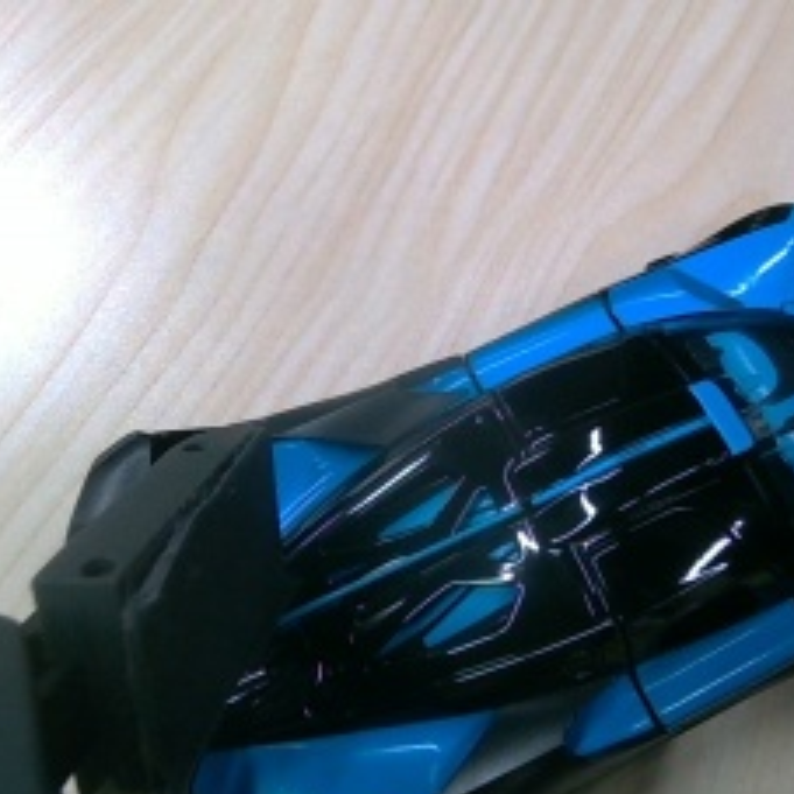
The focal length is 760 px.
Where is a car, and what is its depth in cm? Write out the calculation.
Location: (557, 501)
Opposite edges: (510, 335), (675, 729)
Apparent size = sqrt((675 - 510)**2 + (729 - 335)**2) = 427 px
Physical size ~ 5.5 cm
Depth = focal length * physical size / apparent size = 760 * 5.5 / 427 = 9.8 cm
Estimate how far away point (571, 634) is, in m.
0.089
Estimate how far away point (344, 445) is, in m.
0.099
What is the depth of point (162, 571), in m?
0.065
